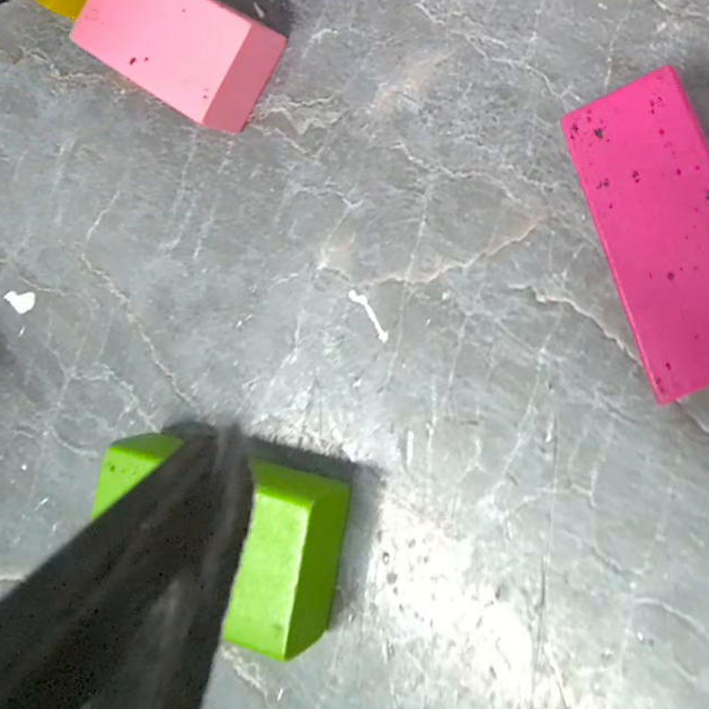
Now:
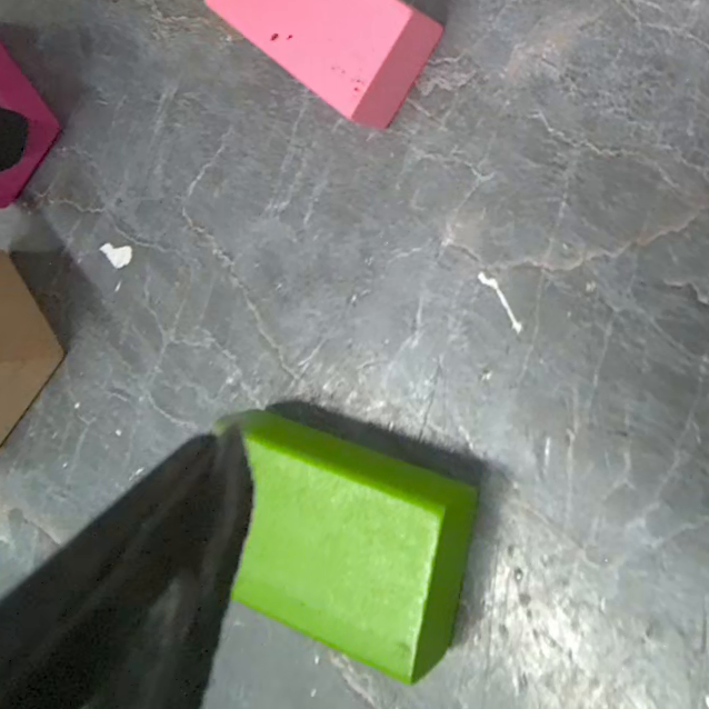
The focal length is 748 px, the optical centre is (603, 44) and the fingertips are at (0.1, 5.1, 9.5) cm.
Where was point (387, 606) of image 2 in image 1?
[263, 593]
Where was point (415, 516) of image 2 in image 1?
[286, 511]
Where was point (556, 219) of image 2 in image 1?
[416, 238]
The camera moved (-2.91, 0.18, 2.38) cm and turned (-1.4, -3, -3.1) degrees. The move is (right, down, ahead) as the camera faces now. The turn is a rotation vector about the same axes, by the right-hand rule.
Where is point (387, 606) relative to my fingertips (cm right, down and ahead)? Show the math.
Match in image 1: (263, 593)
Lens distortion: small
Corrected for the turn = (263, 593) rotated by (1.4, 3, 3.1) degrees = (287, 536)
Parallax in x = 287 - 387 = -100 px
Pixels from centre = 287 - 603 = -316 px
Depth = (focal length * move right - pixels from centre * move ahead) / parallax = (748 * (-2.91) - (-316) * 2.38) / (-100) = (-2176.68 - (-752.08)) / (-100) = -1424.6 / (-100) = 14.2 cm
Right of the camera ≈ -4.1 cm
Down from the camera ≈ 9.9 cm
From the fingertips = (right, down, depth) - fingertips = (-4.1, 9.9, 14.2) - (0.1, 5.1, 9.5) = (-4.2, 4.8, 4.7) cm
Between the fingers? no
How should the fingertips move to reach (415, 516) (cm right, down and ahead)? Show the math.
Match in image 1: (286, 511)
Lens distortion: small
Corrected for the turn = (286, 511) rotated by (1.4, 3, 3.1) degrees = (312, 461)
Parallax in x = 312 - 415 = -103 px
Pixels from centre = 312 - 603 = -291 px
Depth = (focal length * move right - pixels from centre * move ahead) / parallax = (748 * (-2.91) - (-291) * 2.38) / (-103) = (-2176.68 - (-692.58)) / (-103) = -1484.1 / (-103) = 14.4 cm
Right of the camera ≈ -3.7 cm
Down from the camera ≈ 8.4 cm
From the fingertips = (right, down, depth) - fingertips = (-3.7, 8.4, 14.4) - (0.1, 5.1, 9.5) = (-3.8, 3.3, 4.9) cm
Between the fingers? no
